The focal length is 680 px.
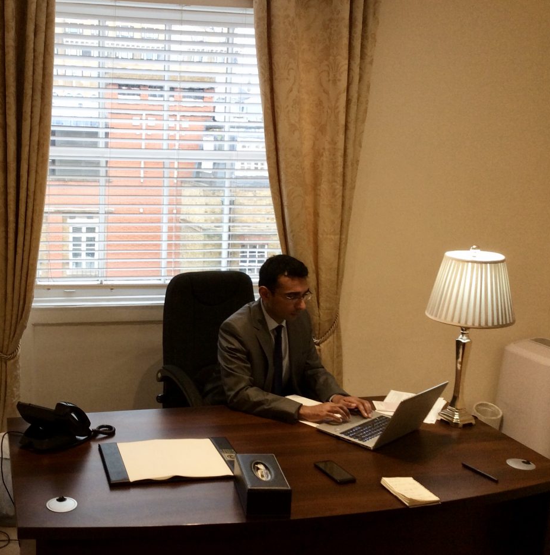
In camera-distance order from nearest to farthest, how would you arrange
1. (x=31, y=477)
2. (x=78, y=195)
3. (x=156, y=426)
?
(x=31, y=477)
(x=156, y=426)
(x=78, y=195)

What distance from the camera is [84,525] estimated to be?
1612 mm

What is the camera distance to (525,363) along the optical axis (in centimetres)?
359

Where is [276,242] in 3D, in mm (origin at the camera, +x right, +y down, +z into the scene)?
(6, -184, 3525)

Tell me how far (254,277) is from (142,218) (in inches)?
25.8

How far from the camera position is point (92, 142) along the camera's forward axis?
3.18 metres

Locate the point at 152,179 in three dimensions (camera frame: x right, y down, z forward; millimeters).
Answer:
(-596, -477, 3276)

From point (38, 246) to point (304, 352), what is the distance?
1.26 m

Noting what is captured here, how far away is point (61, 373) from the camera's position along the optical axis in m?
3.29

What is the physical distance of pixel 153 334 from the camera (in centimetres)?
338

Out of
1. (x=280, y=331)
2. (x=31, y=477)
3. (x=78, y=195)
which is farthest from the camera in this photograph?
(x=78, y=195)

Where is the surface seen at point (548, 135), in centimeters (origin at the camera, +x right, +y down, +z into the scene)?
(149, -78, 371)

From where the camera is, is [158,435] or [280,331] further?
[280,331]

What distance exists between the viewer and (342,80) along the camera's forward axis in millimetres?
3173

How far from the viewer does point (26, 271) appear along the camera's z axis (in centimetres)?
298

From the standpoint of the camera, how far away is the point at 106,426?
217 cm

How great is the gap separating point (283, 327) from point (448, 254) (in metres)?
0.71

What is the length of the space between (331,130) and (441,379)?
5.08ft

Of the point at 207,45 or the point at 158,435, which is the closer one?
the point at 158,435

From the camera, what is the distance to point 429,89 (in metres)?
3.48

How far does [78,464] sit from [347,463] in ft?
2.60

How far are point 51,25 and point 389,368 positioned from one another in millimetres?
2376
